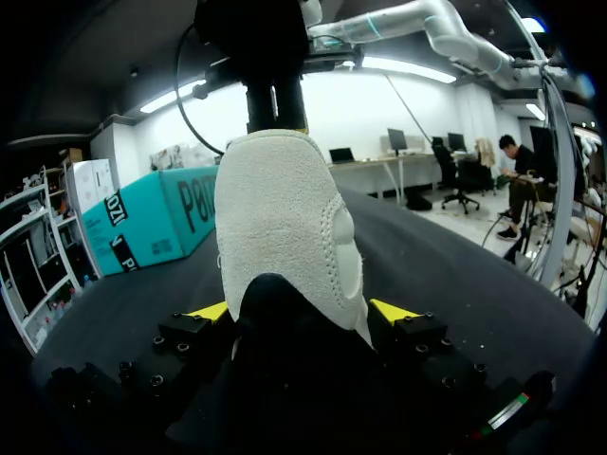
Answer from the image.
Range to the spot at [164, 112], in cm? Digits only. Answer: 242.9
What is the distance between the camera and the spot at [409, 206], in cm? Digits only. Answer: 259.6
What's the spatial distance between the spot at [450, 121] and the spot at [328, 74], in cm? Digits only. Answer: 283.9
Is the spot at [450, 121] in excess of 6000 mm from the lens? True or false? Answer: False
